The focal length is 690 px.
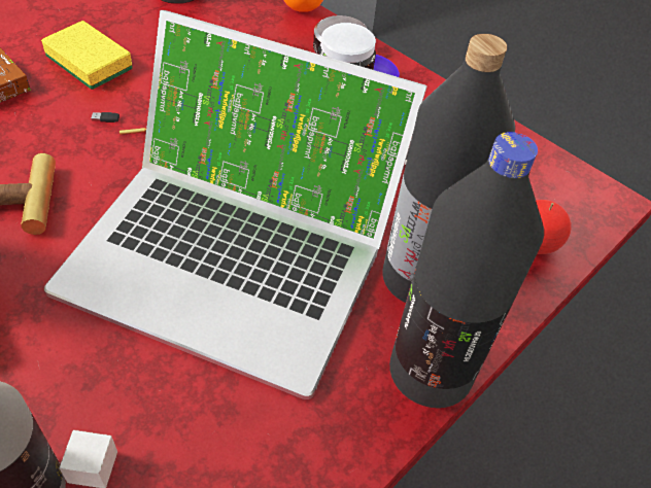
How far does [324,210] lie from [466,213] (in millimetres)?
316

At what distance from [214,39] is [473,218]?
412 millimetres

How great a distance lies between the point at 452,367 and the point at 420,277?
10.3 cm

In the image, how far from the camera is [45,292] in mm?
741

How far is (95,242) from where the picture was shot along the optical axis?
78.4cm

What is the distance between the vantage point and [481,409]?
1399mm

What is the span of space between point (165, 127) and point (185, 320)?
0.830 ft

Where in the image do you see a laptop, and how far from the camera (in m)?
(248,204), 0.839 m

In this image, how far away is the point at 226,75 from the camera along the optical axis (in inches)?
31.02

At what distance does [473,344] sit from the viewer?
60.5 centimetres

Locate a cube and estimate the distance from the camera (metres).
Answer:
[89,459], 0.600 metres

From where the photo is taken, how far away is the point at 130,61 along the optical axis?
0.998 m

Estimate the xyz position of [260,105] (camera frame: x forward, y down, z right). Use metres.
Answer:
(0.789, -0.158, -0.075)

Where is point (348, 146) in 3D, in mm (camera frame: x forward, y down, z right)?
(775, -109, 26)

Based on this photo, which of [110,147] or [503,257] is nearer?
[503,257]

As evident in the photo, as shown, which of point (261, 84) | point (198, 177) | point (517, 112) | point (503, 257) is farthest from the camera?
point (517, 112)

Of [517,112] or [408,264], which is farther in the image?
[517,112]

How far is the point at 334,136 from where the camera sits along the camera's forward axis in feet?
2.544

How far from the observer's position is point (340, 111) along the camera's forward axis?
763mm

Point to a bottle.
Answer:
[468,275]

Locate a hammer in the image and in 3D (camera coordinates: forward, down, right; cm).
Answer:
(13, 195), at (80.9, -5.8, -36.9)
